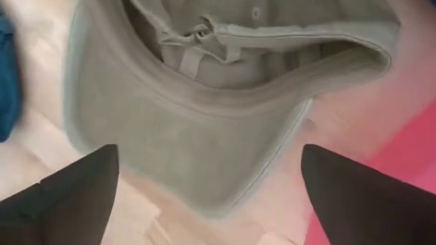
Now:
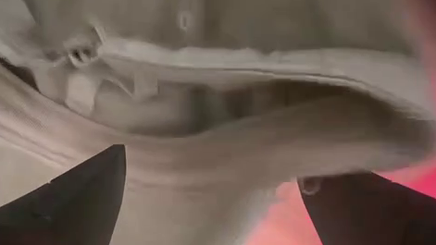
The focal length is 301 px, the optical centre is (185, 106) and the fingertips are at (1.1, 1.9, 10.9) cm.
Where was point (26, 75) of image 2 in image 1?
[160, 52]
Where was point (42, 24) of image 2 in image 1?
[175, 20]
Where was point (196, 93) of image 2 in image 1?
[264, 57]
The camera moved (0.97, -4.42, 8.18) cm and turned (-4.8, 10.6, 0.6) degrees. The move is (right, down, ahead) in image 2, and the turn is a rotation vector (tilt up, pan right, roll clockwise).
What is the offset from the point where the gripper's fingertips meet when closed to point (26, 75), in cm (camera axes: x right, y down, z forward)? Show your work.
Same point in image 1: (160, 52)
Lens distortion: small
Without the rotation = (160, 52) rotated by (4.8, -10.6, -0.6) degrees = (101, 24)
Parallax in x = 101 - 26 = 75 px
Pixels from centre = 101 - 185 = -84 px
Depth = (focal length × move right - pixels from centre × move ahead) / parallax = (301 × 0.97 - (-84) × 8.18) / 75 = (291.97 - (-687.12)) / 75 = 979.09 / 75 = 13.1 cm
Right of the camera = (x - centre x) × depth / focal length = (26 - 185) × 13.1 / 301 = -6.9 cm
Down from the camera = (y - centre y) × depth / focal length = (75 - 106) × 13.1 / 301 = -1.3 cm
Offset = (right, down, depth) - fingertips = (-6.9, -1.3, 13.1) - (1.1, 1.9, 10.9) = (-8.0, -3.2, 2.2) cm
Is that point where the fingertips would close? no
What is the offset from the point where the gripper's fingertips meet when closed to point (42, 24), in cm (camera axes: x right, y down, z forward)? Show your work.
Same point in image 1: (175, 20)
Lens distortion: small
Without the rotation = (175, 20) rotated by (4.8, -10.6, -0.6) degrees = (116, -10)
Parallax in x = 116 - 42 = 74 px
Pixels from centre = 116 - 185 = -69 px
Depth = (focal length × move right - pixels from centre × move ahead) / parallax = (301 × 0.97 - (-69) × 8.18) / 74 = (291.97 - (-564.42)) / 74 = 856.39 / 74 = 11.6 cm
Right of the camera = (x - centre x) × depth / focal length = (42 - 185) × 11.6 / 301 = -5.5 cm
Down from the camera = (y - centre y) × depth / focal length = (24 - 106) × 11.6 / 301 = -3.2 cm
Offset = (right, down, depth) - fingertips = (-5.5, -3.2, 11.6) - (1.1, 1.9, 10.9) = (-6.6, -5.1, 0.7) cm
Is that point where the fingertips would close? no
